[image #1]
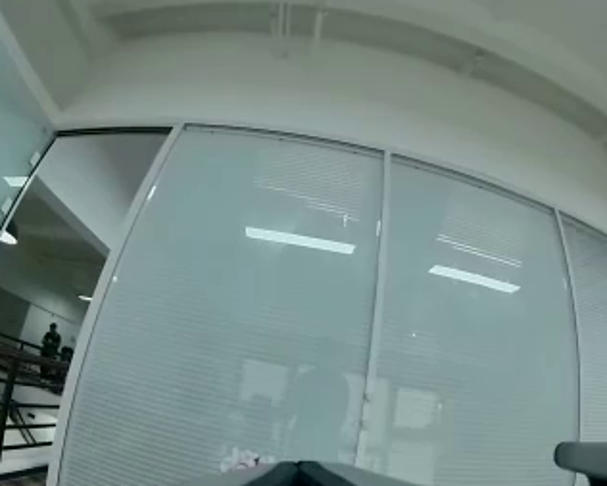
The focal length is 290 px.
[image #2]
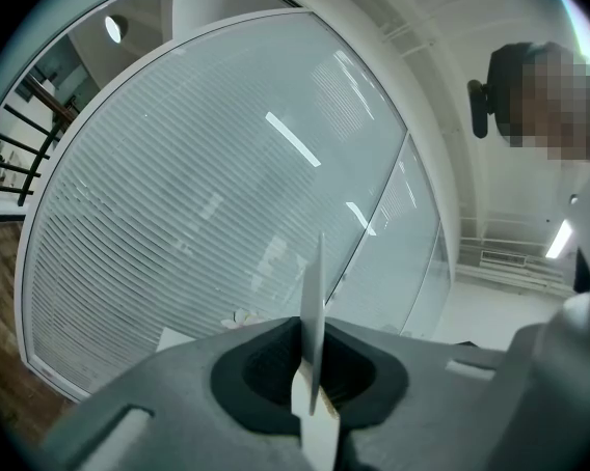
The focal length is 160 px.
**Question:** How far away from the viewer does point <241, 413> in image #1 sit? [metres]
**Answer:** Roughly 0.84 m.

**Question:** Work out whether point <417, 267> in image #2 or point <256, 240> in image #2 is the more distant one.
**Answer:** Point <417, 267> in image #2 is the farther one.

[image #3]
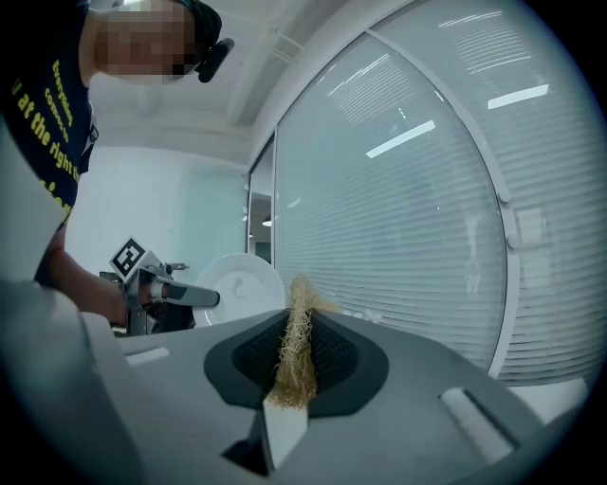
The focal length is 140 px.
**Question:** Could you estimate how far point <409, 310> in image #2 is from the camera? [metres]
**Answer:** Its depth is about 1.11 m.

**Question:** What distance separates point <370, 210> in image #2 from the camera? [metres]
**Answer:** I'd estimate 0.71 m.

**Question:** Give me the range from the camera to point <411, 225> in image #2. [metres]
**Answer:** Maybe 0.95 m.

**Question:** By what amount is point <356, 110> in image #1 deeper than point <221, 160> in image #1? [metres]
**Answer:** Point <356, 110> in image #1 is farther by 0.25 m.

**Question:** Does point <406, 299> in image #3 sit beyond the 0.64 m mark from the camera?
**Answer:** no

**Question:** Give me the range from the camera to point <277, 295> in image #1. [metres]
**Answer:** 1.06 m, roughly.

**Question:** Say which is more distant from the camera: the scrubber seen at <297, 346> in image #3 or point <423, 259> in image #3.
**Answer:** It would be point <423, 259> in image #3.

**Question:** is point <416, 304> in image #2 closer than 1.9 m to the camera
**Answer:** yes

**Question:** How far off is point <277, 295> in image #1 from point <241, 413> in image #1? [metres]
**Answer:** Around 0.45 m, point to point.

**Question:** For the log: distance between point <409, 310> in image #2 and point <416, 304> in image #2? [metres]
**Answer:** They're about 0.13 m apart.

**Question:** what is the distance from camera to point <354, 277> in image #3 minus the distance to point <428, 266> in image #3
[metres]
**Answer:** Around 0.19 m deeper.

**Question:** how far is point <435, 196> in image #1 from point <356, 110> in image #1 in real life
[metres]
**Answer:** Around 0.66 m, point to point.

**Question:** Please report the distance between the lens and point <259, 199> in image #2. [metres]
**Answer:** 0.47 m, roughly.

